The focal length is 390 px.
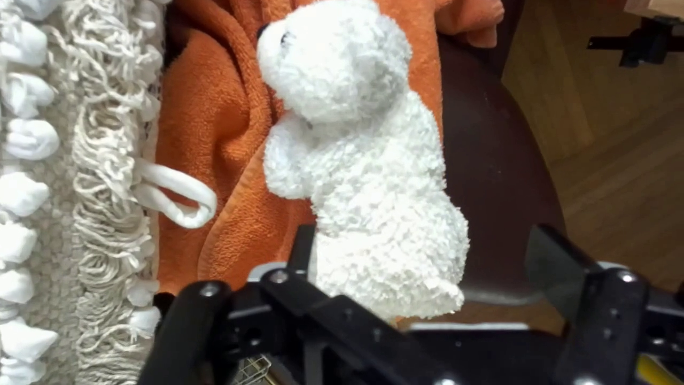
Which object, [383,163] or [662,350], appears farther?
[383,163]

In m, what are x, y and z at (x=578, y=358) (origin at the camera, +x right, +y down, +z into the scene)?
(0.044, 0.031, 0.074)

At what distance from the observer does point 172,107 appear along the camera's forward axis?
0.697ft

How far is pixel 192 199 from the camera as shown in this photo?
189mm

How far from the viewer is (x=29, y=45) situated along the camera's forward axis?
0.138m

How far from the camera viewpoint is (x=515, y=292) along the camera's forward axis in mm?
325

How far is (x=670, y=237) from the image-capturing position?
133.5 cm

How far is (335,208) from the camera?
184mm

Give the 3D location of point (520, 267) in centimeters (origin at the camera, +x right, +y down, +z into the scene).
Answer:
(14.1, 5.9, 31.6)

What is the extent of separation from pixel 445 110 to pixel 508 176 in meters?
0.076

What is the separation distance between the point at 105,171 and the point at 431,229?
14.0 cm

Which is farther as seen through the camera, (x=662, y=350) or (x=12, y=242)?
(x=12, y=242)

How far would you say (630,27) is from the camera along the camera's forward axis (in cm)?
108.8

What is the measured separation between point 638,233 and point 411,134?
4.863ft

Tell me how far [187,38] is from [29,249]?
0.460 ft

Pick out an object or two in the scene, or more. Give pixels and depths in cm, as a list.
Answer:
- tasselled pillow [80, 187]: 15.9 cm

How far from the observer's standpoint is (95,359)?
0.183m
